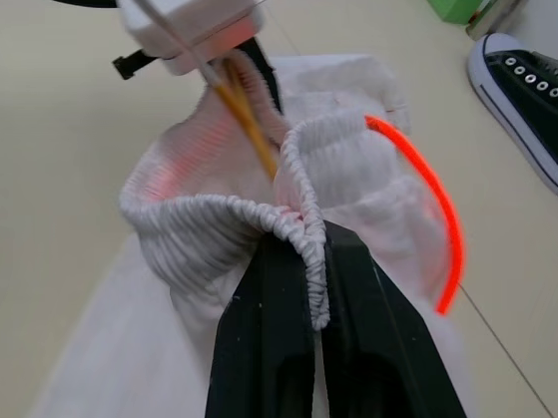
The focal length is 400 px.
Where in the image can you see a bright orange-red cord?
(447, 206)

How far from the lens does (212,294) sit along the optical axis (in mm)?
97

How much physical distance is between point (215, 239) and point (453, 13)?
67.6 centimetres

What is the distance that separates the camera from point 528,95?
0.500m

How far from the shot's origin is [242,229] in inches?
3.22

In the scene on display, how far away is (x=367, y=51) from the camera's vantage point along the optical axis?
51.8 centimetres

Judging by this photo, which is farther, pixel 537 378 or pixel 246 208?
pixel 537 378

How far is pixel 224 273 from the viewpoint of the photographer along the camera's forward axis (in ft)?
0.304

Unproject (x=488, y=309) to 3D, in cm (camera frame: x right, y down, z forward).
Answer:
(18.2, 8.8, 35.0)

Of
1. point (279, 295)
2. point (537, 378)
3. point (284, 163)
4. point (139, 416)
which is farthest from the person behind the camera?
point (537, 378)

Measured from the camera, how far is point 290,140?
0.095 meters

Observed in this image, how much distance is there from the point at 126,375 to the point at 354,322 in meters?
0.214

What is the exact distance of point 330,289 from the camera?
0.223 ft

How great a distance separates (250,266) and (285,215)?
0.012 metres

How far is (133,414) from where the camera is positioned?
0.217 m

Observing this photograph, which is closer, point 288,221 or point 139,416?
point 288,221

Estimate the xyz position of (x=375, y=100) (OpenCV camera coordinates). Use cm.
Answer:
(10.6, -11.9, 43.3)

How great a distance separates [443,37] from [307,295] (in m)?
0.680
